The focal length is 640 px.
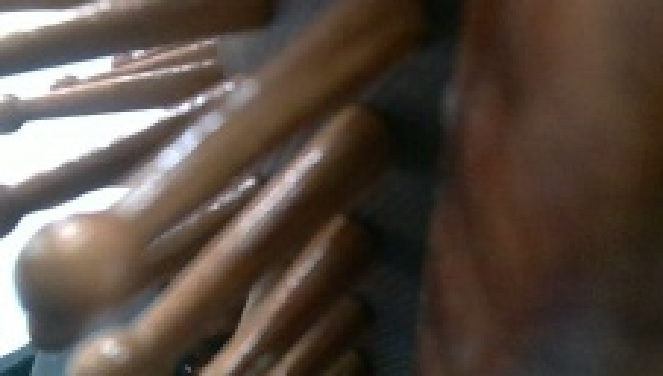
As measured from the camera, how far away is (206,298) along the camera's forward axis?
5.4 centimetres

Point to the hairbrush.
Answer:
(608, 163)

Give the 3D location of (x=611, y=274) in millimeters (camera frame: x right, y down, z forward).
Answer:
(20, 6, 47)

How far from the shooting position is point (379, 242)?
69 mm

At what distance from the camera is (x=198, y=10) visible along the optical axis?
0.193 ft

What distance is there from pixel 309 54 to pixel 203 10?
0.57 inches

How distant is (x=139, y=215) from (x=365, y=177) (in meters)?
0.021

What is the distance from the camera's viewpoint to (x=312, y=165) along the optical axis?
0.056m

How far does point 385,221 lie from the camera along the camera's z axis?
67mm

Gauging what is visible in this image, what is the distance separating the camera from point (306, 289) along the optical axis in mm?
68

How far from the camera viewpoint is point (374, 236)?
6.9 centimetres

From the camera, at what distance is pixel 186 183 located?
0.160 ft

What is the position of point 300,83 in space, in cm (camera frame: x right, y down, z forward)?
(-0.3, -0.8, 5.0)
